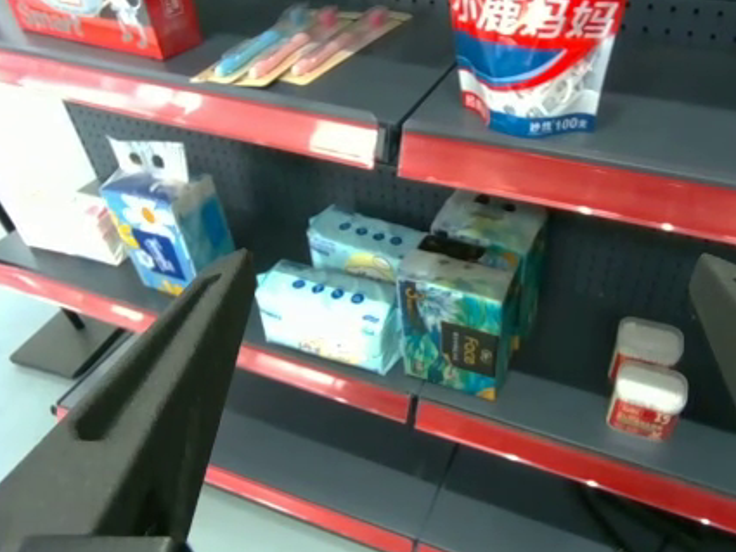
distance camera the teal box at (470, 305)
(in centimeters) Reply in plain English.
Approximately 64.4cm.
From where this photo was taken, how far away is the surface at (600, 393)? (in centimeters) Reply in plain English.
73.9cm or so.
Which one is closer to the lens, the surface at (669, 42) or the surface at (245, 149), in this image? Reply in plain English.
The surface at (669, 42) is in front.
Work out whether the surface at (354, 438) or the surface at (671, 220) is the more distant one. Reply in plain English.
The surface at (354, 438) is further away.
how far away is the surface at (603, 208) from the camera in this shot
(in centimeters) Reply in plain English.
Around 44.3cm.
